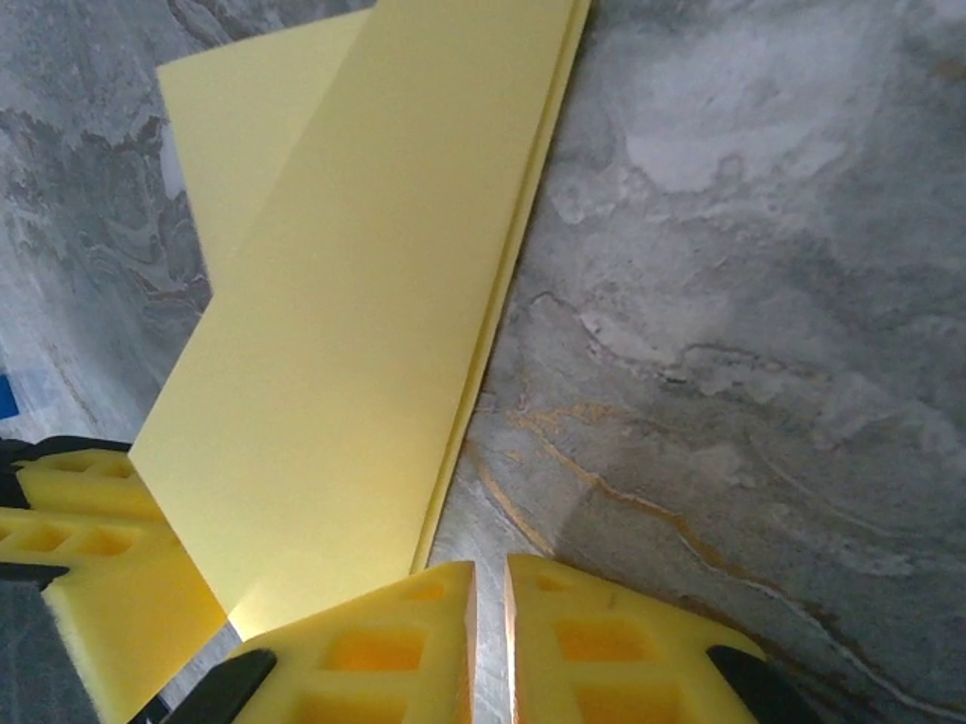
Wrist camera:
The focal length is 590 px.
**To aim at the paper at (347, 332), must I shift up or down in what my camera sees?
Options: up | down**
up

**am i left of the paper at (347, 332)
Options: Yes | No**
No

